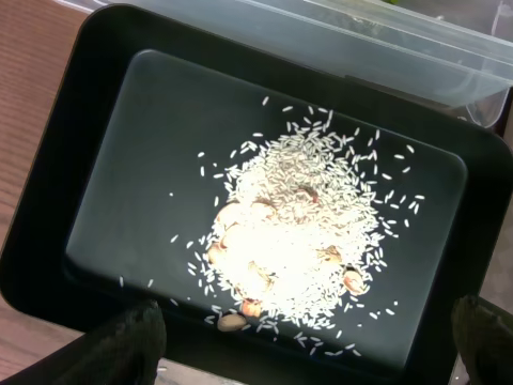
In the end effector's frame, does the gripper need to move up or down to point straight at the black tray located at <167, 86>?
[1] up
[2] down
1
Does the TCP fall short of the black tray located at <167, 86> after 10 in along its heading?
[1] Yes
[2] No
2
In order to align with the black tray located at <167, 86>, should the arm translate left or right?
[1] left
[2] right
1
